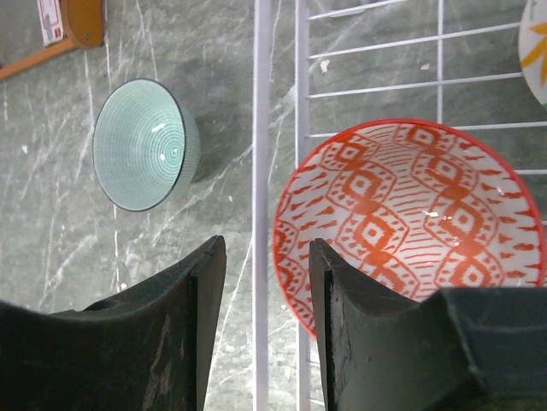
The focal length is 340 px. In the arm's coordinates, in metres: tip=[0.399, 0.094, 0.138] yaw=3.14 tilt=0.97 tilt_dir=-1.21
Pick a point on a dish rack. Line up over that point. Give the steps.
Dish rack: pixel (259, 261)
Where the gripper would land: (302, 234)
Gap right in the image ~ -0.020 m
Gap up in the image ~ -0.015 m
Image right, in the arm's axes = (cos(yaw), sin(yaw)) = (cos(3.14), sin(3.14)) = (-1.000, 0.002)
Image up, in the arm's axes = (-sin(yaw), cos(yaw)) = (-0.002, -1.000)
Move = gap right * image right + gap up * image up = -0.020 * (-1.000, 0.002) + (-0.015) * (-0.002, -1.000) = (0.020, 0.015) m
Target = tip + move = (0.399, 0.094) + (0.020, 0.015) = (0.419, 0.109) m
Distance to move = sqrt(0.020**2 + 0.015**2) = 0.025 m
Lined up already (within 0.02 m)? 0.025 >= 0.02, so no
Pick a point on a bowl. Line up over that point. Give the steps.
Bowl: pixel (414, 201)
Where the gripper would land: (302, 234)
Gap right in the image ~ 0.053 m
Gap up in the image ~ 0.017 m
Image right, in the arm's axes = (cos(yaw), sin(yaw)) = (cos(3.14), sin(3.14)) = (-1.000, 0.002)
Image up, in the arm's axes = (-sin(yaw), cos(yaw)) = (-0.002, -1.000)
Move = gap right * image right + gap up * image up = 0.053 * (-1.000, 0.002) + 0.017 * (-0.002, -1.000) = (-0.053, -0.017) m
Target = tip + move = (0.399, 0.094) + (-0.053, -0.017) = (0.346, 0.077) m
Distance to move = sqrt((-0.053)**2 + (-0.017)**2) = 0.056 m
Lined up already (within 0.02 m)? 0.056 >= 0.02, so no
